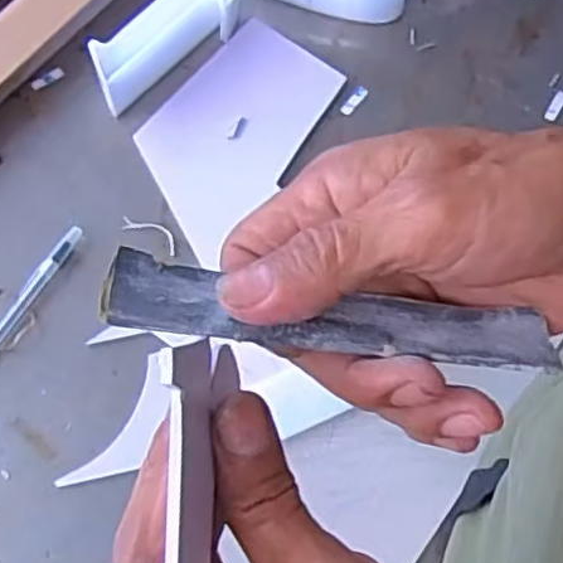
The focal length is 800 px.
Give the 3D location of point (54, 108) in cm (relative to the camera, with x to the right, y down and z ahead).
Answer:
(-16.6, -12.7, 58.3)

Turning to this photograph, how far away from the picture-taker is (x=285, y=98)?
0.585 m

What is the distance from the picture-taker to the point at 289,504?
223mm

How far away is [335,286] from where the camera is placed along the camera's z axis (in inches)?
8.98

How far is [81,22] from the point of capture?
59.8cm

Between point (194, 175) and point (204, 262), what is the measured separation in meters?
0.067

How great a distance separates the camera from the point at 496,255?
222 mm

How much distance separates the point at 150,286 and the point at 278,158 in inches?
13.68

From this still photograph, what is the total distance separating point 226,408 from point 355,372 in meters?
0.040

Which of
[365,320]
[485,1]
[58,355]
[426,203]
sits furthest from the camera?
[485,1]

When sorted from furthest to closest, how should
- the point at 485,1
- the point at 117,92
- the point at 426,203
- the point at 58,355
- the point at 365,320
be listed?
the point at 485,1 > the point at 117,92 > the point at 58,355 > the point at 365,320 > the point at 426,203

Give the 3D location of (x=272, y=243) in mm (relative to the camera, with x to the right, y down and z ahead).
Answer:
(-3, -12, 253)

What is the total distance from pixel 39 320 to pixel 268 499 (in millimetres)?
342

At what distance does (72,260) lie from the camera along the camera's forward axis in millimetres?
538

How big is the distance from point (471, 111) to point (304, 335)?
408 mm

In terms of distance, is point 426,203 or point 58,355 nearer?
point 426,203

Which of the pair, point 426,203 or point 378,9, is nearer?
point 426,203

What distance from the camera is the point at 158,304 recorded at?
234 millimetres

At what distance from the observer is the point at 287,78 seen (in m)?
0.591

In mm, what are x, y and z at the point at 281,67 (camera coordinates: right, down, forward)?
(0, -157, 593)

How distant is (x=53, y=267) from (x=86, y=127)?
0.373ft

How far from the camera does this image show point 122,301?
232 millimetres
